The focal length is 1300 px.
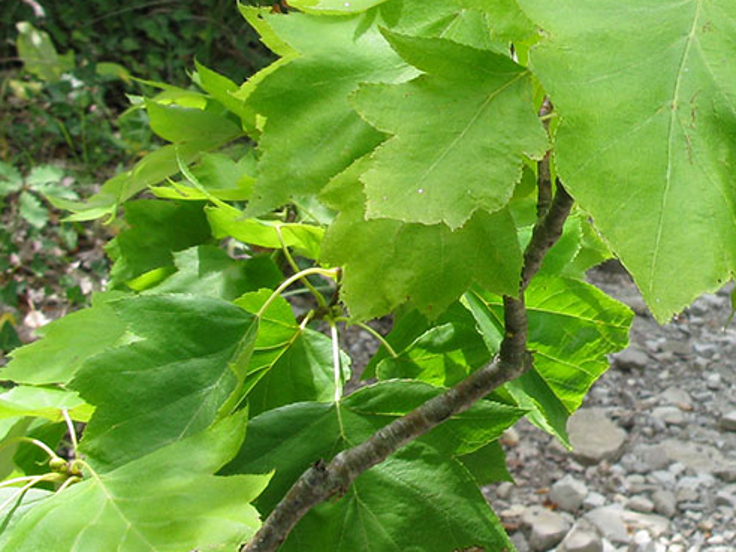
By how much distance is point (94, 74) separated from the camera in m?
3.88

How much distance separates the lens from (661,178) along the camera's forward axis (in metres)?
0.64

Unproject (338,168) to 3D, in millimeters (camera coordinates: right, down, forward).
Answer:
(-16, -64, 768)

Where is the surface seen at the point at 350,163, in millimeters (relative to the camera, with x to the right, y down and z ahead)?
(-9, -66, 764)

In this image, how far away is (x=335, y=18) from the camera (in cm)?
82

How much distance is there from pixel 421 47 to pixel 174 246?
21.0 inches

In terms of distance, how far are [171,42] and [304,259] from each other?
9.99 ft

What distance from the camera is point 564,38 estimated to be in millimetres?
655

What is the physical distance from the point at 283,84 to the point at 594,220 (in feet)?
0.77

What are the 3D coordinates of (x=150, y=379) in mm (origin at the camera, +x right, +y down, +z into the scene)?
(-150, 72, 930)

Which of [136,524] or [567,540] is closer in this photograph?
[136,524]

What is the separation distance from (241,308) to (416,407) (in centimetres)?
15

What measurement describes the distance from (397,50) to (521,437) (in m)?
2.82

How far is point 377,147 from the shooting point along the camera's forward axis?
0.74m

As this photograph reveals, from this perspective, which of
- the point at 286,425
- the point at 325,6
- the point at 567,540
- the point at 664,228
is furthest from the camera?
the point at 567,540

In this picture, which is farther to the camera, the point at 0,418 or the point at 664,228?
the point at 0,418

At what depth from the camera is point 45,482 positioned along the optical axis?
1.00 m

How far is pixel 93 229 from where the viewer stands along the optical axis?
338 cm

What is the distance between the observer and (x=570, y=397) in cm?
109

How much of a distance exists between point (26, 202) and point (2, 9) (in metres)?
1.12

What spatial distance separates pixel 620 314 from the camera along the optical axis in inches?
41.9

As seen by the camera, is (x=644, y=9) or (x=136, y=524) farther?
(x=136, y=524)

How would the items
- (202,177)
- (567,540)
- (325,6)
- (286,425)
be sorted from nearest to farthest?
(325,6)
(286,425)
(202,177)
(567,540)
